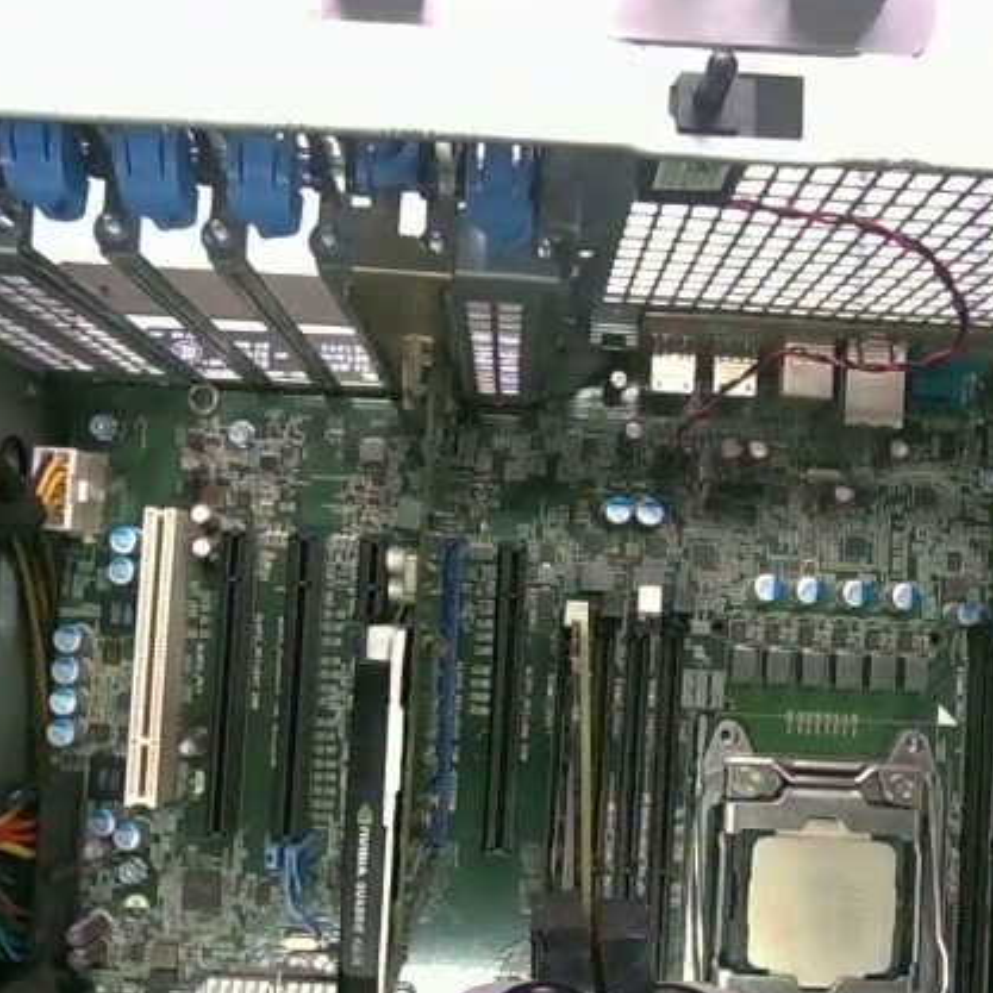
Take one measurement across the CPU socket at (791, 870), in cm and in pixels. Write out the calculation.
Actual size ≈ 7.4 cm
Opposite edges: (697, 866), (945, 877)
Apparent size = √((945 − 697)² + (877 − 866)²) = 248 px
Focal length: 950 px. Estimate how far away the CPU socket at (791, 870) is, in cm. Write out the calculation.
Depth = focal length × actual size ÷ apparent size = 950 × 7.4 ÷ 248 = 28.3 cm
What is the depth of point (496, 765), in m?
0.274
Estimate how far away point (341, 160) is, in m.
0.171
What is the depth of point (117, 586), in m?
0.278
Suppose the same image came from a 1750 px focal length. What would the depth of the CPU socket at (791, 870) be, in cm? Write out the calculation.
Depth = focal length × actual size ÷ apparent size = 1750 × 7.4 ÷ 248 = 52.2 cm
